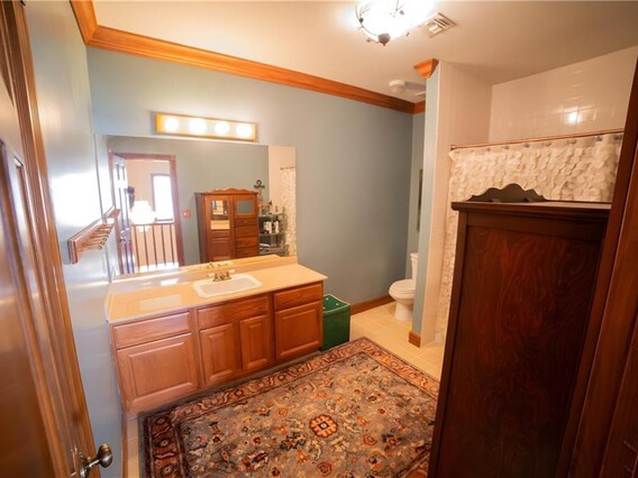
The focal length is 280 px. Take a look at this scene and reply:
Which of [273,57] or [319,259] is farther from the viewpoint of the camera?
[319,259]

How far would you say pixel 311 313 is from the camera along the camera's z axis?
8.13ft

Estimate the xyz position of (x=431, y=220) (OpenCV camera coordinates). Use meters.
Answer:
(1.04, -0.17, 2.62)

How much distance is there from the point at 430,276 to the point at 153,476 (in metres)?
2.50

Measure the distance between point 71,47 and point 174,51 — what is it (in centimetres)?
86

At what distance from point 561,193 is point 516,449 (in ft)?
6.18

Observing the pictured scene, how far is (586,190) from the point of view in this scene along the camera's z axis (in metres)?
1.95

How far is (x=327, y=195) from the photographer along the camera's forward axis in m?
3.05

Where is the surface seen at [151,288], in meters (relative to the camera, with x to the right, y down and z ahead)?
(-1.31, 0.39, 2.17)

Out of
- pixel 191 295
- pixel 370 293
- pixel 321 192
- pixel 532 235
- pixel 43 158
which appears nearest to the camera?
pixel 43 158

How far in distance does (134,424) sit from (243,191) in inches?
74.6

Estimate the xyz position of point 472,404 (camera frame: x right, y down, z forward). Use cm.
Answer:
(57, 62, 106)

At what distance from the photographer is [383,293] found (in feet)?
12.4

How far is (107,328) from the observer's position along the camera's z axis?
1.63 metres

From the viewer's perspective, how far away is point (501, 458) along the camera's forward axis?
0.99 metres

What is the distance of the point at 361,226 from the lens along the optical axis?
3.37m

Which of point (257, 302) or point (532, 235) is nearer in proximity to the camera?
point (532, 235)

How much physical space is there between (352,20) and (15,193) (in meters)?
2.02

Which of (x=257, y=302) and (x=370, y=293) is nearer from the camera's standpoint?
(x=257, y=302)

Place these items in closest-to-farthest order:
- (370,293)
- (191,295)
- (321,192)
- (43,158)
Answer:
1. (43,158)
2. (191,295)
3. (321,192)
4. (370,293)

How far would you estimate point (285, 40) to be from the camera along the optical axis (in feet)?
6.66

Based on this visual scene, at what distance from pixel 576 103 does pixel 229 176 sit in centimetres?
302

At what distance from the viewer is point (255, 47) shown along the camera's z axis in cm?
211
